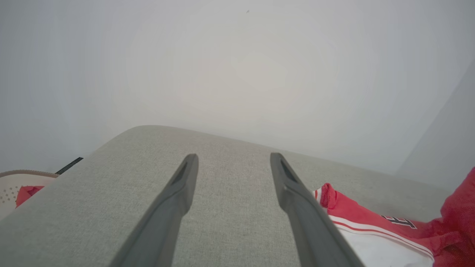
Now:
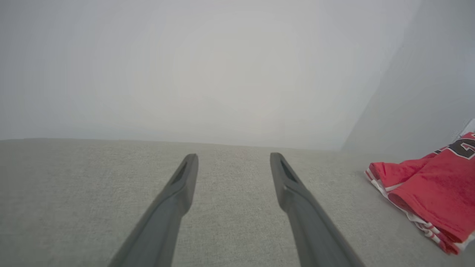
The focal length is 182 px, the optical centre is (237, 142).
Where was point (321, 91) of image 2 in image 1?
[375, 119]
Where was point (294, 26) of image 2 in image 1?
[353, 66]
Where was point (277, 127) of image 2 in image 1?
[331, 145]
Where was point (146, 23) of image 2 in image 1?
[246, 63]
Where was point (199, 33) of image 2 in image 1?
[280, 70]
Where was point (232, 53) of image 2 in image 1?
[301, 84]
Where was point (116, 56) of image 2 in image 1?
[223, 82]
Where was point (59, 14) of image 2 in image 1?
[196, 55]
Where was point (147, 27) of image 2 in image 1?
[246, 65]
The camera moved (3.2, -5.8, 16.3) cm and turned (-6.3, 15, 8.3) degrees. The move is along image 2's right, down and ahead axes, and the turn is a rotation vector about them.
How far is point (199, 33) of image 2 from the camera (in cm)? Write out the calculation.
Match in image 1: (280, 70)
Lens distortion: small
Without the rotation = (280, 70) rotated by (6.3, -15, -8.3) degrees = (220, 45)
Parallax in x = 220 - 199 = 21 px
Pixels from centre = 220 - 237 = -17 px
Depth = (focal length · move right - pixels from centre · move ahead) / parallax = (182 · 3.2 - (-17) · 16.3) / 21 = (582.4 - (-277.1)) / 21 = 859.5 / 21 = 40.9 cm
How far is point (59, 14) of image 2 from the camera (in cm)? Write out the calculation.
Match in image 1: (196, 55)
Lens distortion: too large to triangulate
Depth ≈ 32.8 cm
